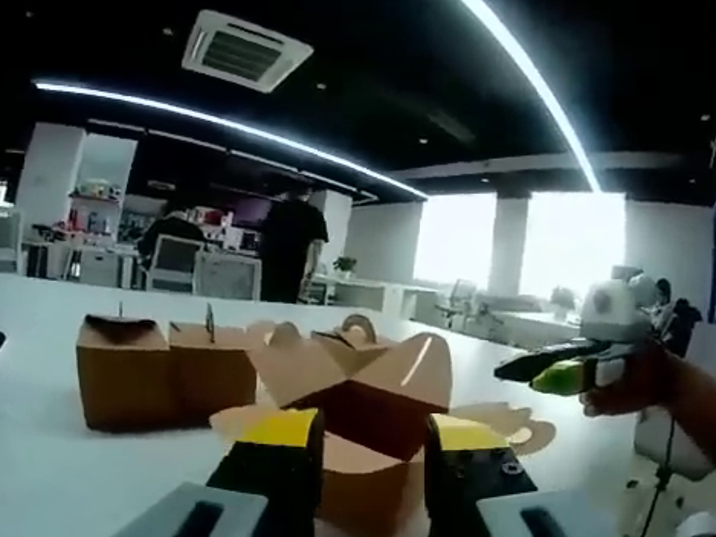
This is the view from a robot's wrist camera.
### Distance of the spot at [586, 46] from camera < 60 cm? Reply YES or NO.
NO

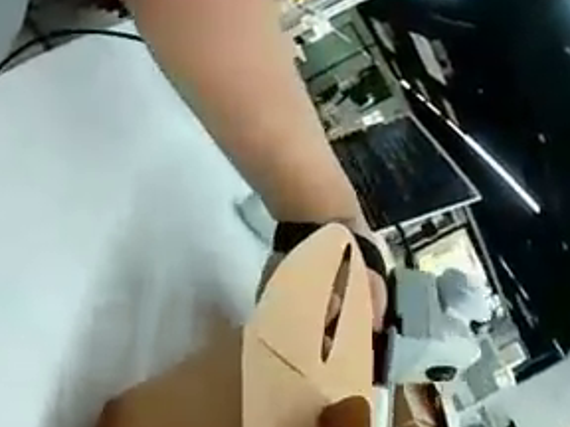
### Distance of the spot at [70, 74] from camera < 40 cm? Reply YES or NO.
YES

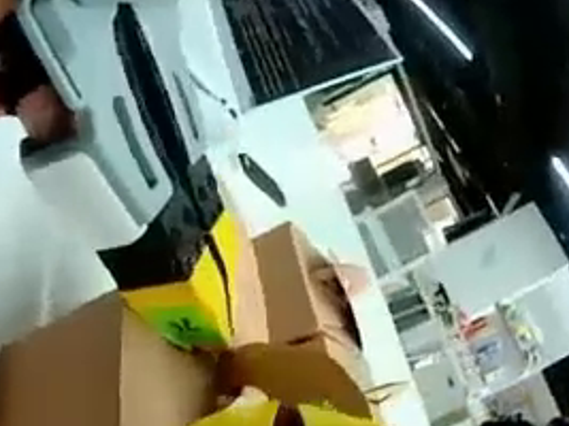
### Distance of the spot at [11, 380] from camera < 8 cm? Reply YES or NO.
NO

